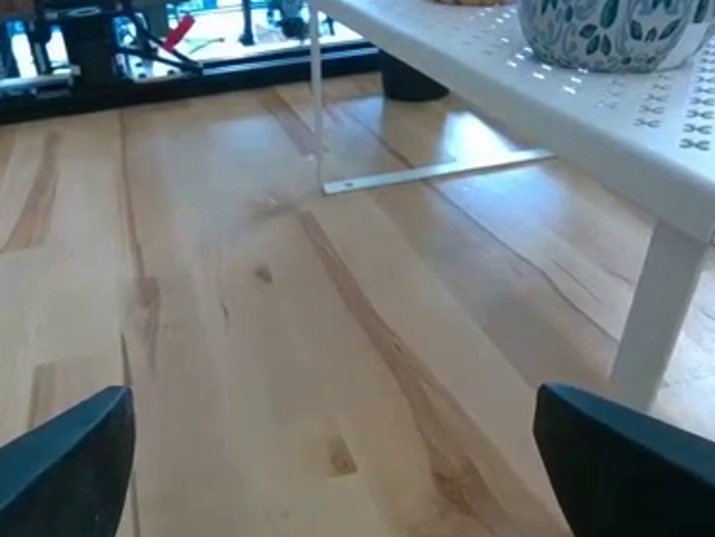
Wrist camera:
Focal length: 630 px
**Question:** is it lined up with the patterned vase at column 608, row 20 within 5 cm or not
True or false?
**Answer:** False

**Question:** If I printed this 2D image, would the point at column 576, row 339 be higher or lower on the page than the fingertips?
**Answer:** Higher

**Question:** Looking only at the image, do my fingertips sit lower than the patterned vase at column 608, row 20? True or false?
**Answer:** True

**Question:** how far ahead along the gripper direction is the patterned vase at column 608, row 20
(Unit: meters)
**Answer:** 0.104 m

